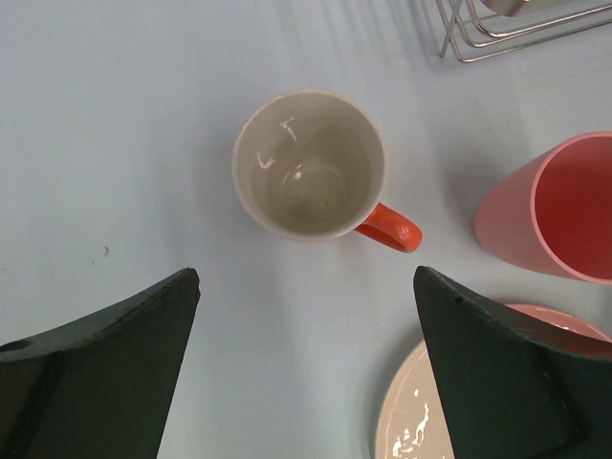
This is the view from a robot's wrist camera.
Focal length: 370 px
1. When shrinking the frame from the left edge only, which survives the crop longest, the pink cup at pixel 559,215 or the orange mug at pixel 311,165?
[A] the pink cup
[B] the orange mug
A
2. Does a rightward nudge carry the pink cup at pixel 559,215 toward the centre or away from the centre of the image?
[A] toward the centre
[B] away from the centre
B
